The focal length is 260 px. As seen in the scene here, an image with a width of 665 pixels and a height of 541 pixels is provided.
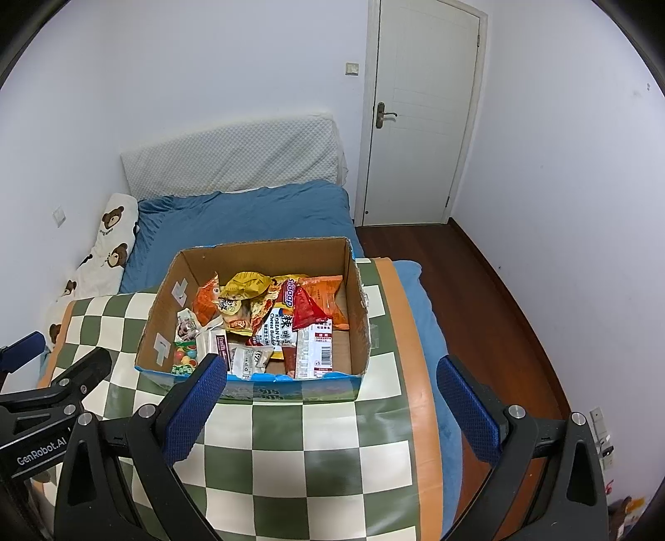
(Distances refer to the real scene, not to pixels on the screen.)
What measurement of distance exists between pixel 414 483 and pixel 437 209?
2.227 meters

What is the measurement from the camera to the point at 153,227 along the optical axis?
49.63 inches

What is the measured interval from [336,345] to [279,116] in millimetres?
1518

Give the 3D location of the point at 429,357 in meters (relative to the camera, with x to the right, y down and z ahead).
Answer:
(0.167, 0.126, 0.396)

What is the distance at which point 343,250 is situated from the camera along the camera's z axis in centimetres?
46.1

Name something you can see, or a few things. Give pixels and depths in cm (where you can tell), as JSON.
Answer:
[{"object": "purple strip", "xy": [289, 293], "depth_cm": 44.9}, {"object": "white packet", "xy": [279, 328], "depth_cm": 40.9}, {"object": "cardboard box", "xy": [357, 316]}]

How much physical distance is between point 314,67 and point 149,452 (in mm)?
1740

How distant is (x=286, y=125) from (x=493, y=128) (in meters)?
1.460

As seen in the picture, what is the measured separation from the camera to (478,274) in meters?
1.757

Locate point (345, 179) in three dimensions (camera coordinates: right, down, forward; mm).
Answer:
(107, -740, 1759)

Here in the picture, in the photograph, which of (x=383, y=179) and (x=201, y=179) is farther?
(x=383, y=179)

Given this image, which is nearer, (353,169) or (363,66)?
(363,66)

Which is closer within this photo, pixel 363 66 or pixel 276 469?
pixel 276 469

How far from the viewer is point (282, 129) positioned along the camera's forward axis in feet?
4.505

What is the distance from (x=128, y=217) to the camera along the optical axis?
3.706 ft

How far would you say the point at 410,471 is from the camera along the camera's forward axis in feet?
0.934

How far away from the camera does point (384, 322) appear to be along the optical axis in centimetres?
44.5

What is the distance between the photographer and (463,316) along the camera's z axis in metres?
1.490
